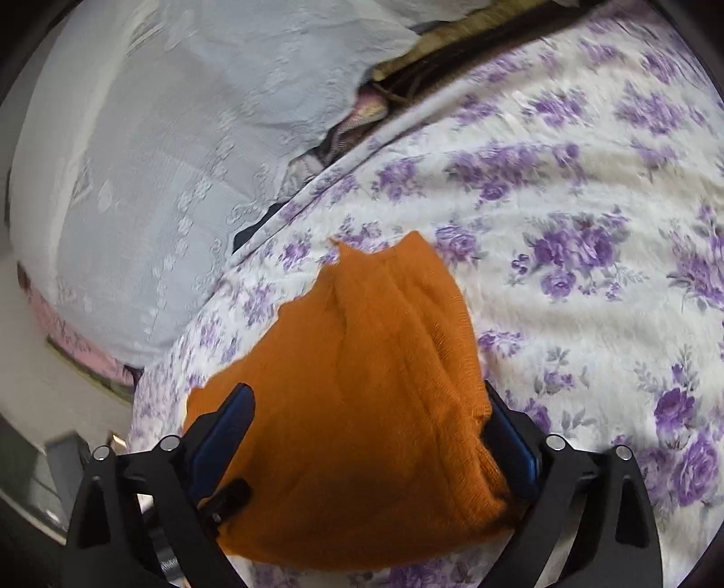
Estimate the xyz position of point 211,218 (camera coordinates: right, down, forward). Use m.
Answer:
(-0.336, -0.200, 0.531)

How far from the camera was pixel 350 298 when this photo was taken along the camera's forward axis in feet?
0.504

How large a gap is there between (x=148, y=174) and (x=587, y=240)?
28.80 inches

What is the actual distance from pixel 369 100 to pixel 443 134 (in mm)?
286

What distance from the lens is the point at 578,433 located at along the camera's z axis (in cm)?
6.2

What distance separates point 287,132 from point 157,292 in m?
0.573

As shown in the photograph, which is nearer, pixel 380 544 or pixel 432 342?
pixel 380 544

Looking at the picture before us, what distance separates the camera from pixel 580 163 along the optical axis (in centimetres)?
10.7

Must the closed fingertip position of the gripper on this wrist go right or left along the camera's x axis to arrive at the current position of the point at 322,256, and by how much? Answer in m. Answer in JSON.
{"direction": "left", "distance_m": 0.042}

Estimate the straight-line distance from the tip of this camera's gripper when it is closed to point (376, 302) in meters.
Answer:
0.041

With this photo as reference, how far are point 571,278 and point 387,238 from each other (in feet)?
0.490

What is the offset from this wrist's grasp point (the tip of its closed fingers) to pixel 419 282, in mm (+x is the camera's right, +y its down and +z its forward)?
(28, -50, 12)

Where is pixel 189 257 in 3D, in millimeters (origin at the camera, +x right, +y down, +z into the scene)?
(-428, -124, 585)

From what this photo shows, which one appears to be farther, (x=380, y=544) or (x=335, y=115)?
(x=335, y=115)

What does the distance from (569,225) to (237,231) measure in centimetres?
60.9

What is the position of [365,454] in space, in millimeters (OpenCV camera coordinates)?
(1, 59, 100)

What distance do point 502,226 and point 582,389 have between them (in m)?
0.100

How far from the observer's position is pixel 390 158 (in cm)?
23.3

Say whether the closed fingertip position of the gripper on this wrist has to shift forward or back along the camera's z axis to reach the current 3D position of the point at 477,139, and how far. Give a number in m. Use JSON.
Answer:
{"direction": "forward", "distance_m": 0.043}

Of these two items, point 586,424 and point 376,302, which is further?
point 376,302

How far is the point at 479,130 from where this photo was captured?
0.569 ft

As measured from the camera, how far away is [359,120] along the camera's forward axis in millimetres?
401

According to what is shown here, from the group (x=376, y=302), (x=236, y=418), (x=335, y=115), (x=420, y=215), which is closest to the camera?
(x=236, y=418)

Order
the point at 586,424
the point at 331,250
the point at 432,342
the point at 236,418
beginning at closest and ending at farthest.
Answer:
1. the point at 586,424
2. the point at 236,418
3. the point at 432,342
4. the point at 331,250

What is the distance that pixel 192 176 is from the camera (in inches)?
18.15

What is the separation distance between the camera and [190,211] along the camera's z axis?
0.512m

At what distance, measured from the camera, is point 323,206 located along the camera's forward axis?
29.6 centimetres
